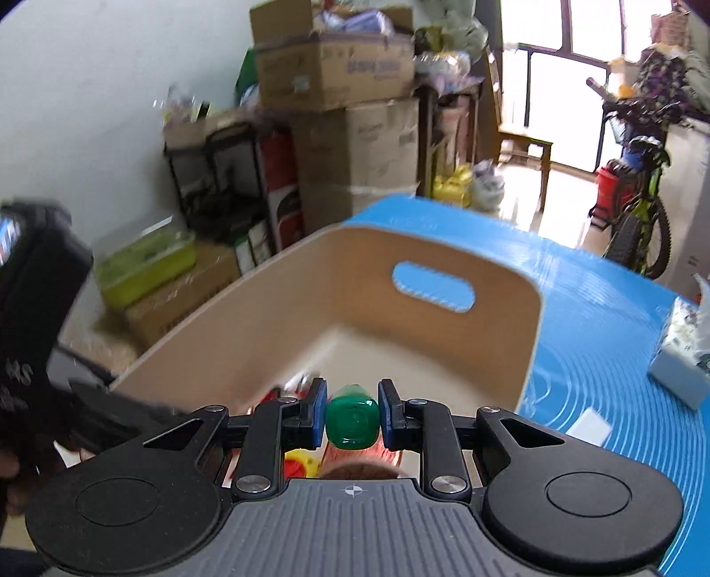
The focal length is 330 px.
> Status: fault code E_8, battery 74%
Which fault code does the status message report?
Fault code E_8
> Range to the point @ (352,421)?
The point @ (352,421) sits about 11.2 cm away.
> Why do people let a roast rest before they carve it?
Resting helps the meat keep its juices when it's cut.
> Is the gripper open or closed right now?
It's closed on an object.
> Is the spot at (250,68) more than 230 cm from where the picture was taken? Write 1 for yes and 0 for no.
0
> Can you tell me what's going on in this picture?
A black gripper with blue fingertips holds a rounded green object by a beige bin on a blue-covered table, in a cluttered room with boxes and a bicycle.
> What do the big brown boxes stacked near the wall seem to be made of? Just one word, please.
Cardboard
